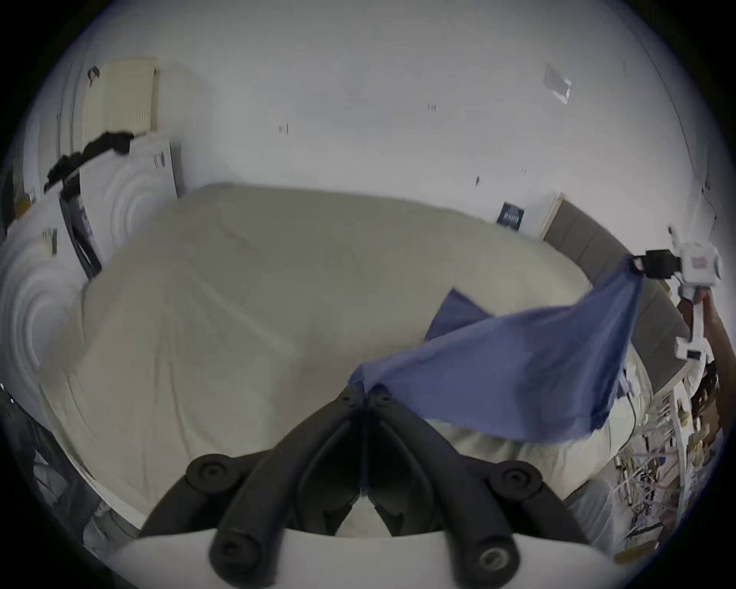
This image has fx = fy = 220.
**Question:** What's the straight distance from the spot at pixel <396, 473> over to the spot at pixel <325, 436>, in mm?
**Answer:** Measured in 3D, the distance from the spot at pixel <396, 473> to the spot at pixel <325, 436> is 31mm.

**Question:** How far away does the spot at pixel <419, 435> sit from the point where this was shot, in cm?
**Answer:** The camera sees the spot at pixel <419, 435> at a depth of 6.5cm.

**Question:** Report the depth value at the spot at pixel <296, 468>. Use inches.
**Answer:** The depth of the spot at pixel <296, 468> is 1.8in.

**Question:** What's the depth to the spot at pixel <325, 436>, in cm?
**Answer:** The camera sees the spot at pixel <325, 436> at a depth of 6.4cm.

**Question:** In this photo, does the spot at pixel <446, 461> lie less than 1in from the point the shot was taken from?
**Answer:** nope

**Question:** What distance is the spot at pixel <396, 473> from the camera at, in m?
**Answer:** Measured from the camera, the spot at pixel <396, 473> is 0.064m away.

